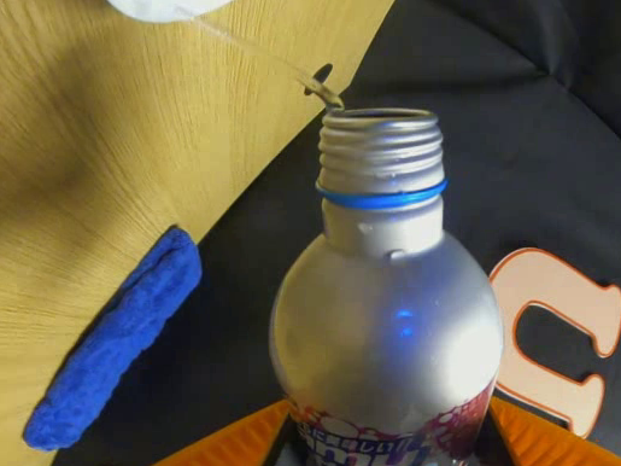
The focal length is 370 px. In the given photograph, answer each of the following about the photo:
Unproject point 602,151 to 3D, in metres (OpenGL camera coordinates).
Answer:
(0.408, 0.144, -0.384)

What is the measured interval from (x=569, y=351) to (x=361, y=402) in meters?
0.48

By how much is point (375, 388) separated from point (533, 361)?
440 millimetres

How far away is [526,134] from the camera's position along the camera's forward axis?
424 mm

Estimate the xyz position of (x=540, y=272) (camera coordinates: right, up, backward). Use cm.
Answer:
(30.5, -5.8, -41.6)

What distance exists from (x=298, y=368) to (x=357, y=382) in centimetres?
1.7

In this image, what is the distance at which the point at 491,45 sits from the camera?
42.8 cm

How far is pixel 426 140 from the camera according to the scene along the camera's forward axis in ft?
0.24

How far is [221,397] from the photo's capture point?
37.9cm

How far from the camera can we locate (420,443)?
8.1 cm

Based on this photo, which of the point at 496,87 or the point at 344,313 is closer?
the point at 344,313

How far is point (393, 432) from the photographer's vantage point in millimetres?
79

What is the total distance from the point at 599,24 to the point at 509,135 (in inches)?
12.29

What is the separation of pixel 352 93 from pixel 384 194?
0.52 meters

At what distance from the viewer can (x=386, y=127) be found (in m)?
0.07

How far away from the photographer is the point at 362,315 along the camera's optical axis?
0.259ft

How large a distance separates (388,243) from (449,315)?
0.93 inches

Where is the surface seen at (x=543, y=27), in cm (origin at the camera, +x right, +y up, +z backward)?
(33.2, 37.8, -38.3)

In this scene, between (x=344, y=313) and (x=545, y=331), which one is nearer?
(x=344, y=313)

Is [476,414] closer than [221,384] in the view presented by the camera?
Yes

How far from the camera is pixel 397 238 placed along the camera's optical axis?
0.08 meters
